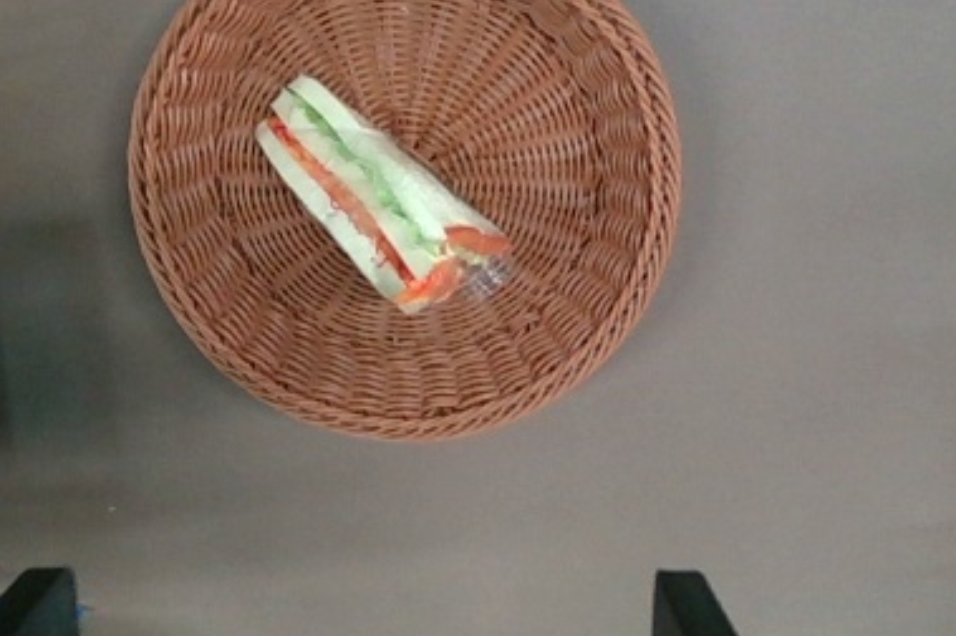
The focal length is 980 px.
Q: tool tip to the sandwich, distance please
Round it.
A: About 0.33 metres.
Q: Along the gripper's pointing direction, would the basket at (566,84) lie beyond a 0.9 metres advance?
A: No.
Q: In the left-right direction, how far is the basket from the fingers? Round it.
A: 0.08 metres right.
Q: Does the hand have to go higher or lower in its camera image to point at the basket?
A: Up.
